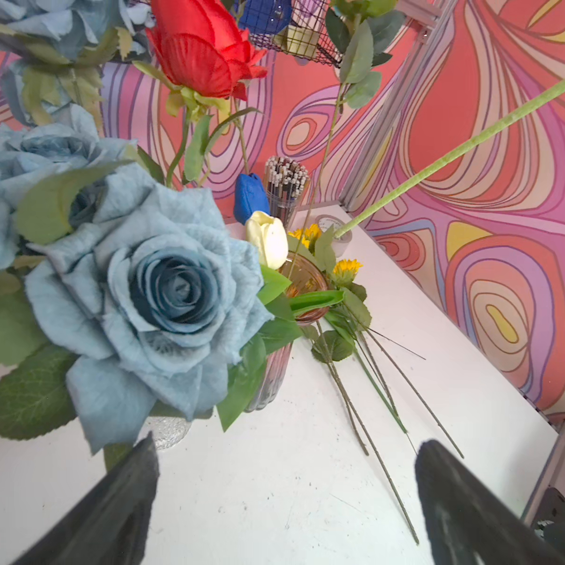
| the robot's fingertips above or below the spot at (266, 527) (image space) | Above |
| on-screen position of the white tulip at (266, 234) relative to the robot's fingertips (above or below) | Above |
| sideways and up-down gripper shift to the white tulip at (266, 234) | Left: 1.3 cm, up: 1.3 cm |
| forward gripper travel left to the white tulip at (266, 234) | 15.0 cm |
